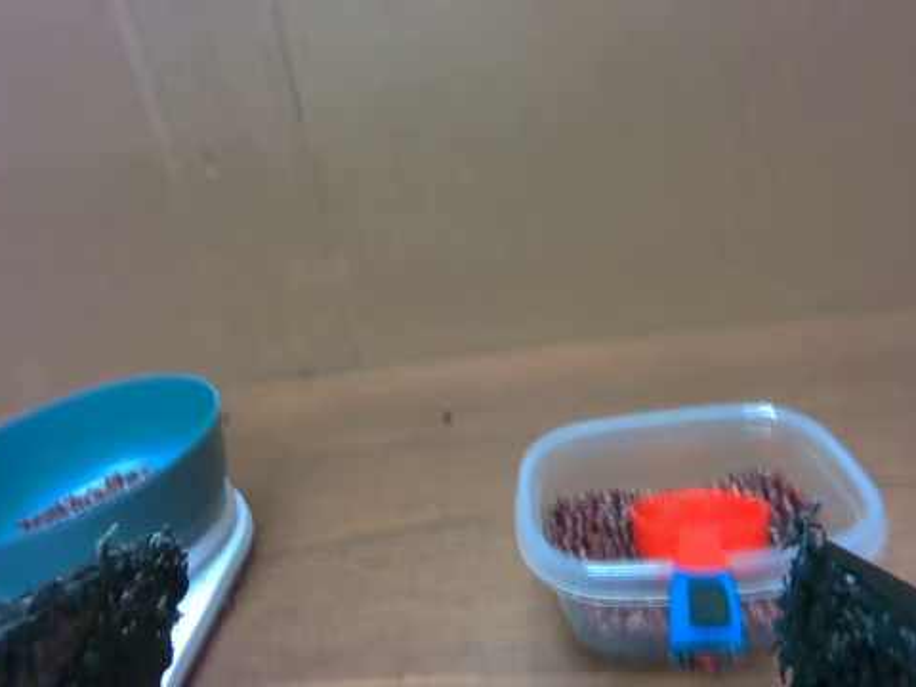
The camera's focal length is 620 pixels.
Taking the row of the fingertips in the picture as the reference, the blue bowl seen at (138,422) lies above it.
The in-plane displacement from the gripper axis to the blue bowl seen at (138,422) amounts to 0.250 m left and 0.161 m down.
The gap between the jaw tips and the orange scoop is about 0.255 m.
